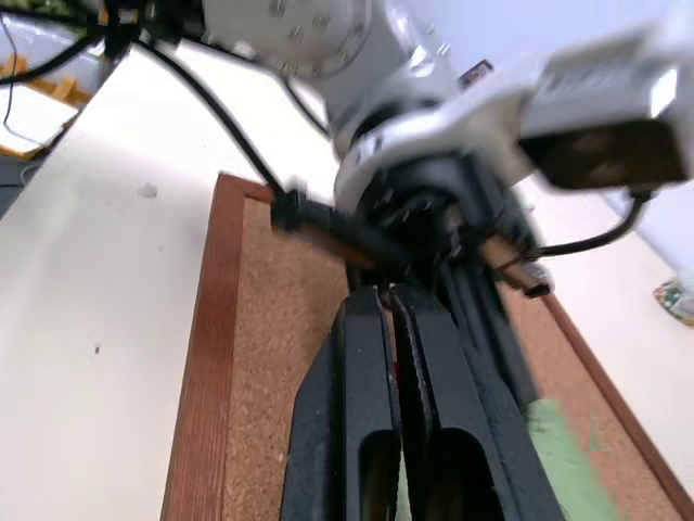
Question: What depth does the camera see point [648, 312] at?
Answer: 50.9 centimetres

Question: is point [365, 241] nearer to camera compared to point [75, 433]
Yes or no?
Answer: yes

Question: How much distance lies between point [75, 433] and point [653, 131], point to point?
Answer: 20.2 centimetres

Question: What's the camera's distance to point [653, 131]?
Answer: 10.4 centimetres

